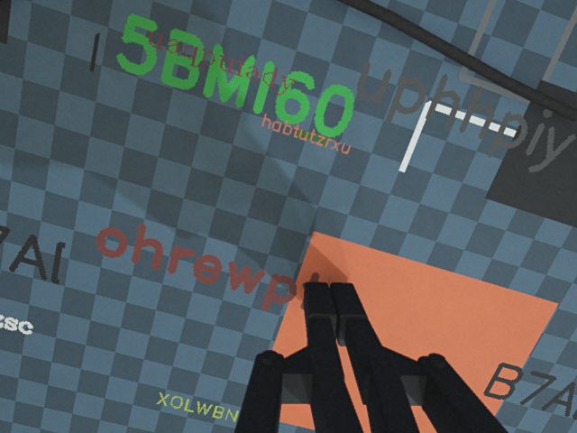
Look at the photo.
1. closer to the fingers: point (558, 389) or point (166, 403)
Point (166, 403) is the nearer one.
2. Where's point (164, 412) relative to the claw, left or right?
Left!
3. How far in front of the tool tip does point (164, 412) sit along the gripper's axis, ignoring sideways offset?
Estimated 5 mm.
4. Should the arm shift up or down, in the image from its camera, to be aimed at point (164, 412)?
Needs to go down.
